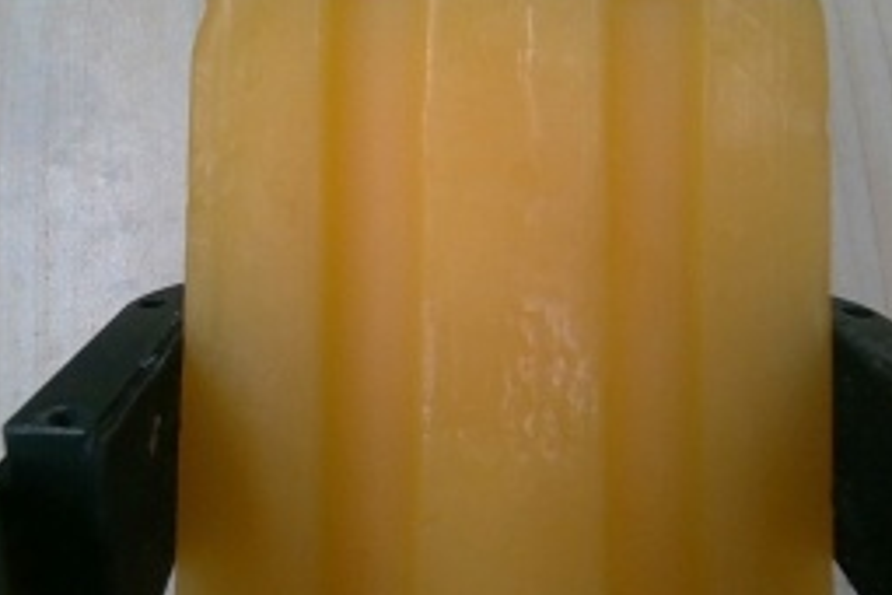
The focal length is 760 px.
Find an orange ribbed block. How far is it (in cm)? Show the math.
Location: (505, 439)
Opposite edges: (190, 322), (827, 322)
Size in the image = 827 - 190 = 637 px
True size ≈ 6.6 cm
Depth = focal length · true size / size in the image = 760 · 6.6 / 637 = 7.9 cm
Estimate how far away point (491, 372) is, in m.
0.075
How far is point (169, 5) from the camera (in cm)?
18.8
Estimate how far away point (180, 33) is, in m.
0.187
